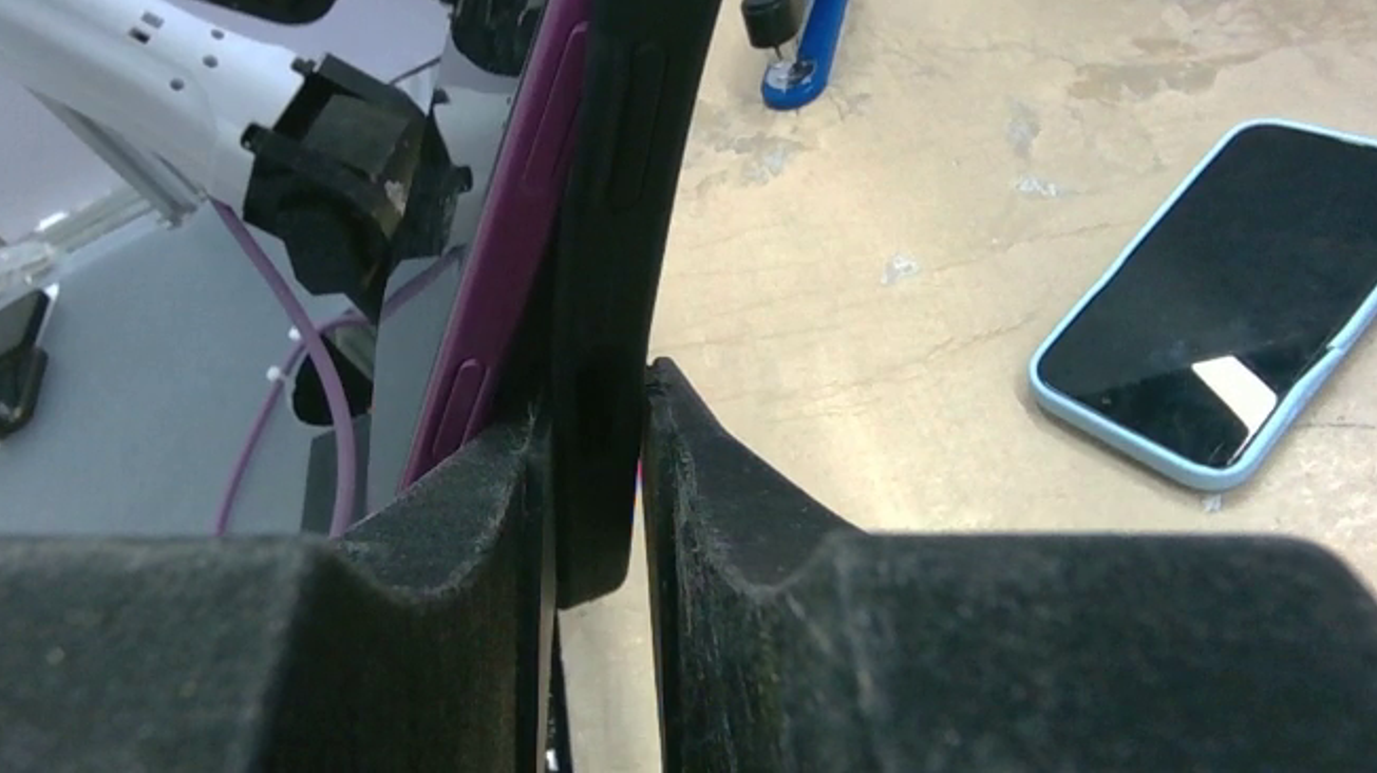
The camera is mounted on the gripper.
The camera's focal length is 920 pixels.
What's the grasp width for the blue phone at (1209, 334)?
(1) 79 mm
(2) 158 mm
1
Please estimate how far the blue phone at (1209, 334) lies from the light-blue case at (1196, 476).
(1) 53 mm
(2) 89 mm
1
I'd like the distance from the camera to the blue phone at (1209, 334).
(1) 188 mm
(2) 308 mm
2
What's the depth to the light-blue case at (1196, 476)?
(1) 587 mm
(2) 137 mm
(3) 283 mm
3
